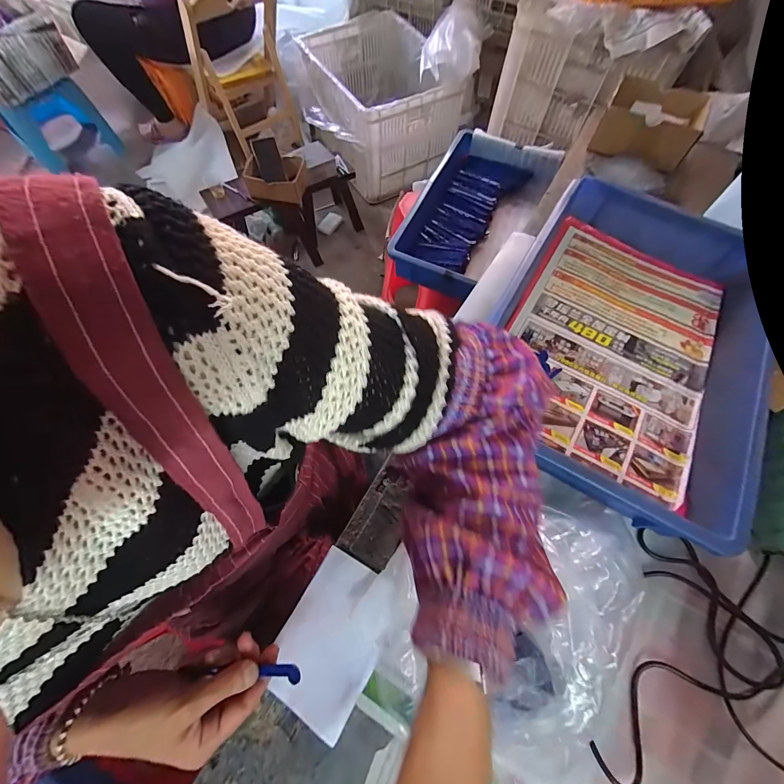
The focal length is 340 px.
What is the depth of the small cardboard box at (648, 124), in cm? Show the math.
Endpoints: (603, 110), (700, 137)
True size ≈ 18.6 cm
Apparent size = √((700 − 603)² + (137 − 110)²) = 101 px
Distance = focal length × true size ÷ apparent size = 340 × 18.6 ÷ 101 = 62.6 cm
